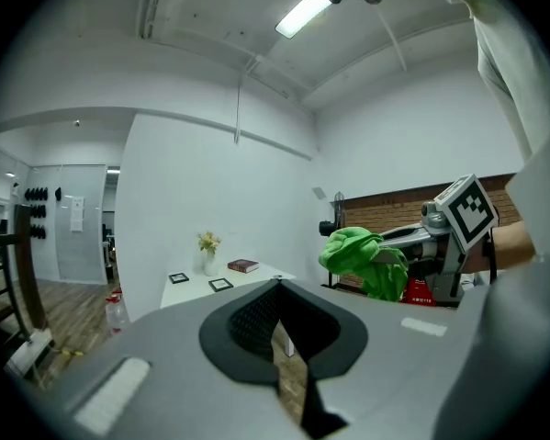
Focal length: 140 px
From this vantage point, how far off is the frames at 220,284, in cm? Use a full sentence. The depth of the frames at 220,284 is 77.5 centimeters.
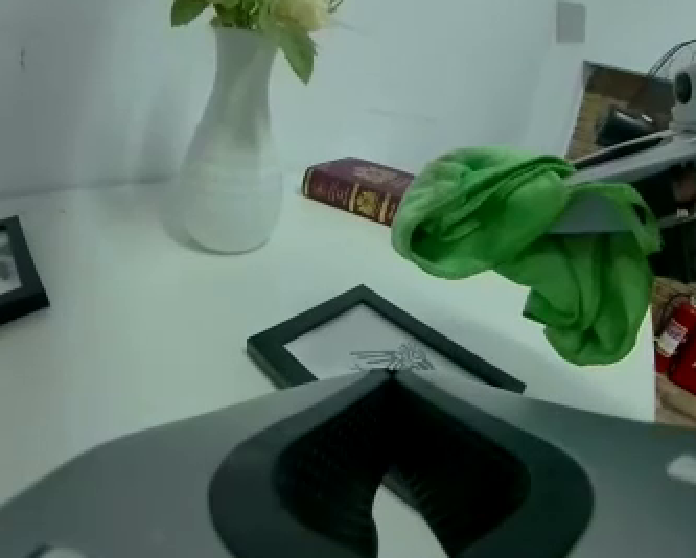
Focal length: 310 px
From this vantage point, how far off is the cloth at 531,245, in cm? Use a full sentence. The depth of the cloth at 531,245 is 14.4 centimeters.
